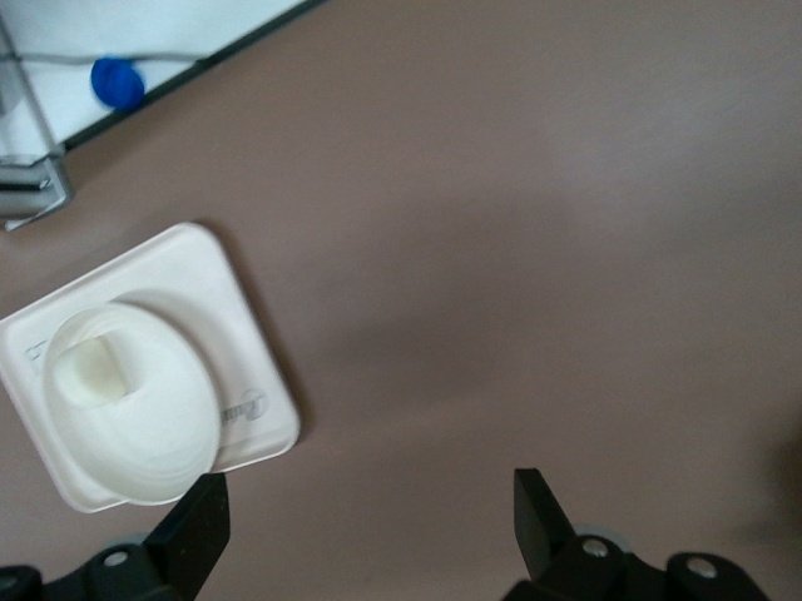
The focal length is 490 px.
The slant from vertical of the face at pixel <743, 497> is 90°.
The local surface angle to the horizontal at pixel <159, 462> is 5°.
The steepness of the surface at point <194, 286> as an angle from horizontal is 1°.
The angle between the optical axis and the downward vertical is 20°.
